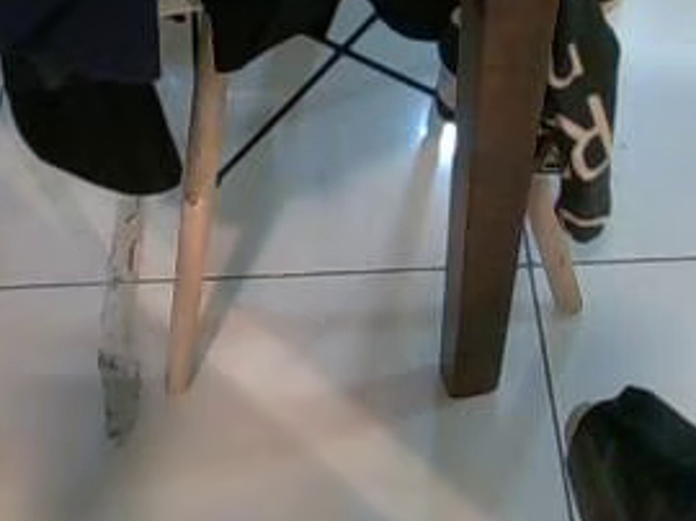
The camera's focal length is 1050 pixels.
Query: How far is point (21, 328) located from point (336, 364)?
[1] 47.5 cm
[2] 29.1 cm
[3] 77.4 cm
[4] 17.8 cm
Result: 2
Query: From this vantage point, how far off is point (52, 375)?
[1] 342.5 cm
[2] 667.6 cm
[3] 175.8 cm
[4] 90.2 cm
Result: 4
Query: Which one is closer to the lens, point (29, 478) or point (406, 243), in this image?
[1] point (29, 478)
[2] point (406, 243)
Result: 1
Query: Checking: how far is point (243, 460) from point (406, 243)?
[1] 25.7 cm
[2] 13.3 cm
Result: 1
